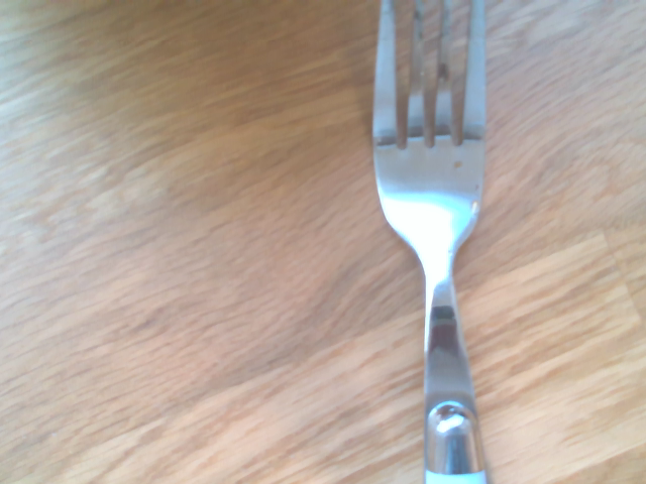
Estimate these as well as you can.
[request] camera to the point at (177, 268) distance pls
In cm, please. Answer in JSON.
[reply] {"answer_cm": 14.7}
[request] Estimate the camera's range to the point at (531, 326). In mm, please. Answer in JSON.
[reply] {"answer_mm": 148}
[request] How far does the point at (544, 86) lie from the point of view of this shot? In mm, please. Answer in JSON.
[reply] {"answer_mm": 150}
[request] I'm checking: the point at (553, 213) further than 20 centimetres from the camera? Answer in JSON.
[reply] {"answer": false}
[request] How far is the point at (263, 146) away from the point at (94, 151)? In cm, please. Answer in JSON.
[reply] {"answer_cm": 4.1}
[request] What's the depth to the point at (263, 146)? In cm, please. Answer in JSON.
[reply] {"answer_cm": 14.9}
